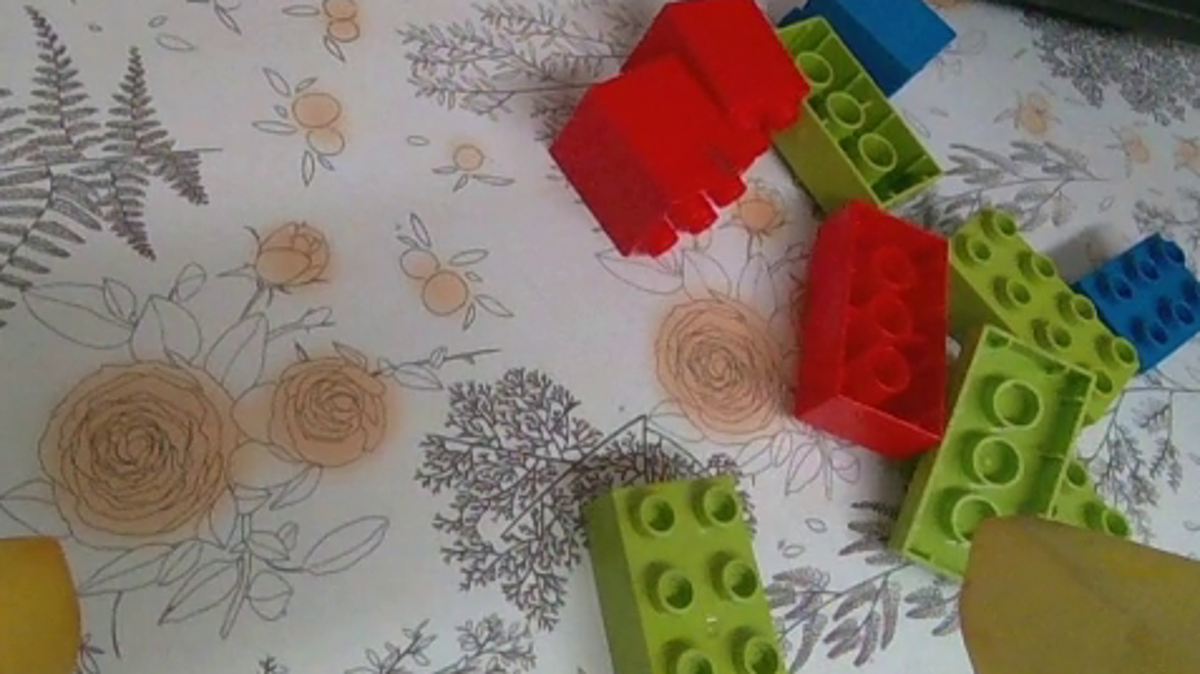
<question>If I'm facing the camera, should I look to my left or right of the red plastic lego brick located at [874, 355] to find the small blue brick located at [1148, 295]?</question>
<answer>left</answer>
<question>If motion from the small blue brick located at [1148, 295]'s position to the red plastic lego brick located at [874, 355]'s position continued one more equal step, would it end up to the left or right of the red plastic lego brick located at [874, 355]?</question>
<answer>left</answer>
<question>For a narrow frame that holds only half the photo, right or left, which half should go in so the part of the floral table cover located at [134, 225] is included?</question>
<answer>left</answer>
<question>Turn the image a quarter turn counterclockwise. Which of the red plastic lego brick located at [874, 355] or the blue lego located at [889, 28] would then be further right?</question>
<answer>the red plastic lego brick</answer>
